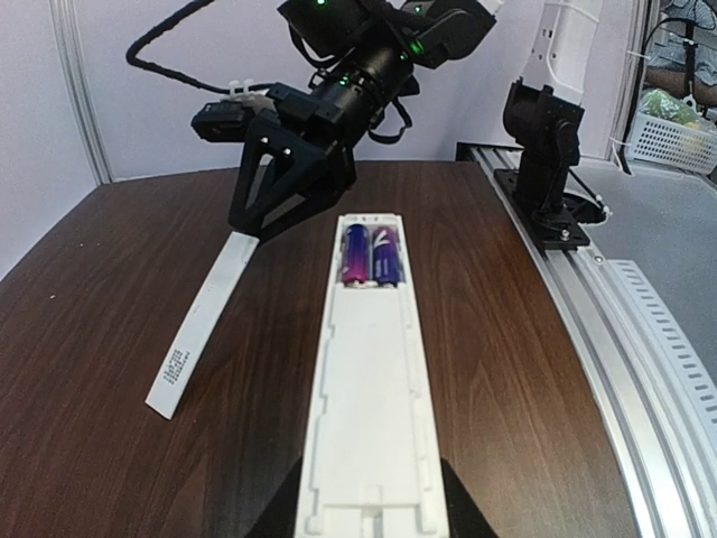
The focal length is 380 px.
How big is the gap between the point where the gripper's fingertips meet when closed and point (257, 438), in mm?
156

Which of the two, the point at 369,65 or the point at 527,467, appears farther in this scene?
the point at 369,65

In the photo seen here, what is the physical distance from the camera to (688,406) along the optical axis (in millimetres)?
211

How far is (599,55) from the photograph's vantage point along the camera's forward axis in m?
0.48

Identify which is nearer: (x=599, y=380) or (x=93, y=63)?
(x=599, y=380)

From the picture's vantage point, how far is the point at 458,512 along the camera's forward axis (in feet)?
0.22

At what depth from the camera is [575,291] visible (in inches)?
12.71

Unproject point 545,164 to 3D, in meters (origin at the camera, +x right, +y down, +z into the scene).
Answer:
(0.204, -0.134, 0.391)

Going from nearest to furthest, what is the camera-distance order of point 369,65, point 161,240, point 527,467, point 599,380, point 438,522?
point 438,522 < point 527,467 < point 599,380 < point 369,65 < point 161,240

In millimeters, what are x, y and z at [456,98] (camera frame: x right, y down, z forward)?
(147, -302, 568)

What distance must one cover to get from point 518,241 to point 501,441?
240mm

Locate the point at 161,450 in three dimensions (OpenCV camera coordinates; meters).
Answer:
(-0.139, 0.114, 0.210)

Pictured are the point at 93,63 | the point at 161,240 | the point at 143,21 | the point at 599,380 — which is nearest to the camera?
the point at 599,380

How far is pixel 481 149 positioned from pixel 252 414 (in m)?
0.57

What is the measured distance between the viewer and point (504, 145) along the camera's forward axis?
620mm

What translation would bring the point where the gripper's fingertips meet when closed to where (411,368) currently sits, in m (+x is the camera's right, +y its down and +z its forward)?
(0.010, -0.031, 0.001)

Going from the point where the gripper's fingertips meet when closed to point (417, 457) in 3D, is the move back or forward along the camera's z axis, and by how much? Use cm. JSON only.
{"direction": "back", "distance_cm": 2.1}

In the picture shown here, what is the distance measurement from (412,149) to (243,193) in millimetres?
447

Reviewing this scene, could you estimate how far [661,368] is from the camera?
0.24 m

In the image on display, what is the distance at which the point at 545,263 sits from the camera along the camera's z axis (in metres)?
0.36

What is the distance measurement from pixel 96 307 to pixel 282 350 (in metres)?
0.22

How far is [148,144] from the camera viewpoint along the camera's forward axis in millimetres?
615

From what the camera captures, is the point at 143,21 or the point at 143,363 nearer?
the point at 143,363

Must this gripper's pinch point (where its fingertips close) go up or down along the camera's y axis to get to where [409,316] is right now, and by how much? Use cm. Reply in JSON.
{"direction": "up", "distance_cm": 4.2}

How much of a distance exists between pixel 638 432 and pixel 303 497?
0.840 feet

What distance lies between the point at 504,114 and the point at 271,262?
1.017 ft

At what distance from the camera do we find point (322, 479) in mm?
68
